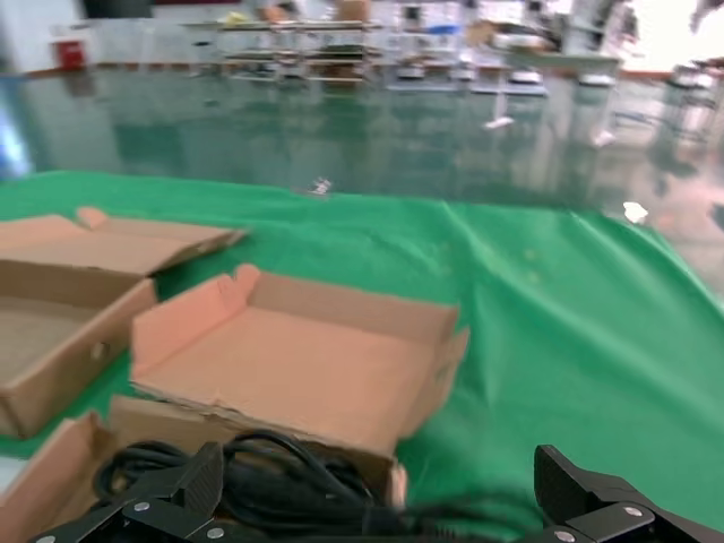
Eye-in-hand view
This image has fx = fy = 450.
What's the range from the camera to pixel column 265, row 236?
1: 37.7 cm 2: 65.1 cm 3: 21.8 cm
2
Distance from camera: which is greater, pixel column 43, row 259 or pixel column 52, row 137?
1: pixel column 43, row 259 2: pixel column 52, row 137
2
Verify: pixel column 311, row 352 has smaller depth from the camera than pixel column 662, row 247.
1: Yes 2: No
1
Tell which is farther away: pixel column 696, row 171 or pixel column 544, row 363.
1: pixel column 696, row 171 2: pixel column 544, row 363
1
How far does pixel column 311, row 352 sit from pixel column 662, row 247?
1: 32.8 cm 2: 50.2 cm
2
